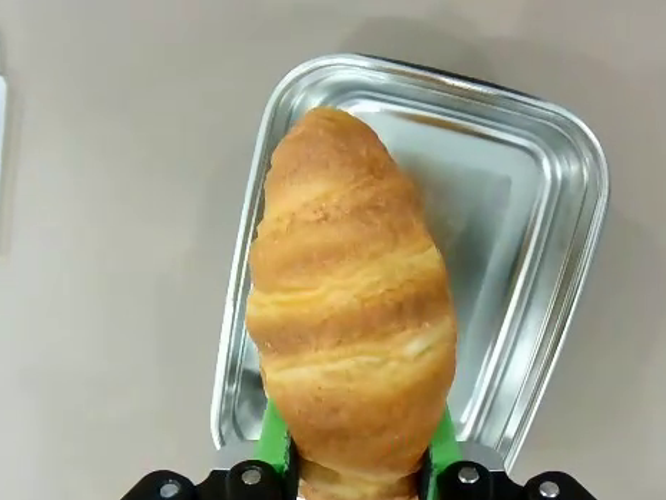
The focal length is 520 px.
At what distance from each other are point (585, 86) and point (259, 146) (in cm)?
14.5

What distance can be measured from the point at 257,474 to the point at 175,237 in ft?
0.609

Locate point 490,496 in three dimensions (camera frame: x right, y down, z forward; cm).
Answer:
(3.1, 4.9, 9.2)

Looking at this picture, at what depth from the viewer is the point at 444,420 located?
127 millimetres

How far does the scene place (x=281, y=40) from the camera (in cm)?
23.3

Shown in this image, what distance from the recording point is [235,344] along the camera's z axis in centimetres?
22.1

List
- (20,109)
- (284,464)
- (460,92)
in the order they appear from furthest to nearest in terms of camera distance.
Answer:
(20,109) → (460,92) → (284,464)

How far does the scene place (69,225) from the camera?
0.920 ft

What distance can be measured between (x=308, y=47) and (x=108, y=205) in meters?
0.139

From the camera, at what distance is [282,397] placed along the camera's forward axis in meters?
0.118

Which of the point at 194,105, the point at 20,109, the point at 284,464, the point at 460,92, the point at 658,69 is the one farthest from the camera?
the point at 20,109

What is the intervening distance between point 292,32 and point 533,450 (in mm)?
242

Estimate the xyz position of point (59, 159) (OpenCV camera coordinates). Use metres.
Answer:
(-0.161, -0.053, 0.274)

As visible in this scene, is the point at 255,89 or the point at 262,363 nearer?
the point at 262,363

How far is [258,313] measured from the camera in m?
0.120

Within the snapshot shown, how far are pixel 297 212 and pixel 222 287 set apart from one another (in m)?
0.160

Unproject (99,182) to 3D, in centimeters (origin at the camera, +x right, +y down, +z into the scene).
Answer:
(-13.1, -3.8, 27.0)

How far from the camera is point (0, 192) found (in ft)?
0.948

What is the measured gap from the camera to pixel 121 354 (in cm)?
28.9

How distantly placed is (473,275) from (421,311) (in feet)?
0.416

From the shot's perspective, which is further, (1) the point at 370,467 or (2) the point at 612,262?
(2) the point at 612,262

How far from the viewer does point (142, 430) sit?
0.978 ft
